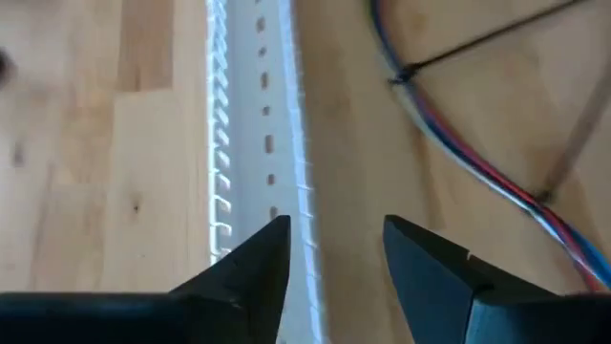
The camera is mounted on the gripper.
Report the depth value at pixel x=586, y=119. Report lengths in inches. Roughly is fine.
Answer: Maybe 8 inches.
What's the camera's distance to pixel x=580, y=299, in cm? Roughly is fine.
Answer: 4 centimeters.
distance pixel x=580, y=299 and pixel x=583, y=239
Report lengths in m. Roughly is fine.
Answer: That's roughly 0.21 meters.
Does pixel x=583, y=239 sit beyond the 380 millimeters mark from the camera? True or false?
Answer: False
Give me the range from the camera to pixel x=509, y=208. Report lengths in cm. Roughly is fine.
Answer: Maybe 20 centimeters.
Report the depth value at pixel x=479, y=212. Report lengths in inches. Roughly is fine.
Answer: Its depth is about 8 inches.
